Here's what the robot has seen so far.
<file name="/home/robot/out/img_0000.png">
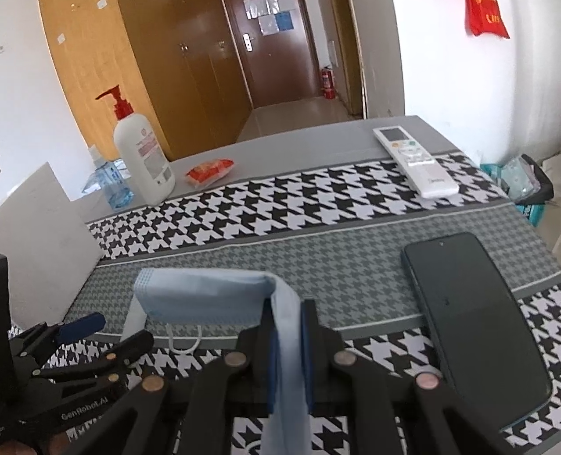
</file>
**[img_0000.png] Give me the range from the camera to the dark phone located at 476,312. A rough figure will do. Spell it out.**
one hundred forty-three millimetres

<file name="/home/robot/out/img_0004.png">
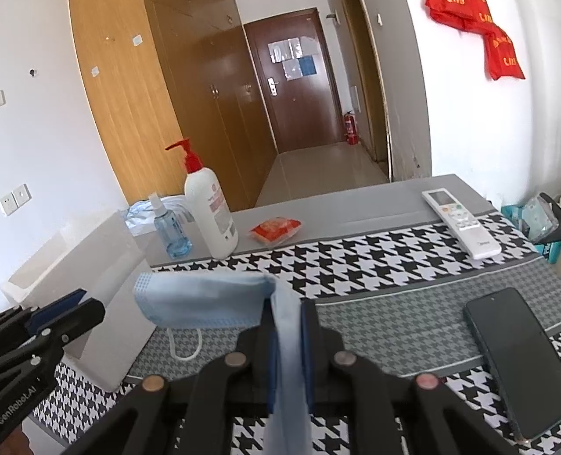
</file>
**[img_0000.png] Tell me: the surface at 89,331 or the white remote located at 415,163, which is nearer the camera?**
the surface at 89,331

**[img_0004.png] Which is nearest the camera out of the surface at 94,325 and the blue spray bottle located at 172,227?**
the surface at 94,325

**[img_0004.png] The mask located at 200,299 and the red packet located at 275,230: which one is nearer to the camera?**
the mask

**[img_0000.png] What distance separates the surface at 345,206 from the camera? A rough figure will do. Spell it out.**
two hundred eighty-two millimetres

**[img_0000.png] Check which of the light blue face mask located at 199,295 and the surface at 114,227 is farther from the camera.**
the surface at 114,227

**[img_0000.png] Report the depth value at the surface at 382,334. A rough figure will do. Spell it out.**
one hundred sixty-seven millimetres

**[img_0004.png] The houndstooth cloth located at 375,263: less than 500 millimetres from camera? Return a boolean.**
true

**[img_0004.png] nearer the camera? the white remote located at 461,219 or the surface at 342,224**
the white remote located at 461,219

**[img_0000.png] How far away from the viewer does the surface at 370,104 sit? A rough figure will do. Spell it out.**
one thousand seven hundred thirty-nine millimetres

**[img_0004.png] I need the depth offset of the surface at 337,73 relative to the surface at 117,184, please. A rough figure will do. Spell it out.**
one thousand six hundred fifty-six millimetres

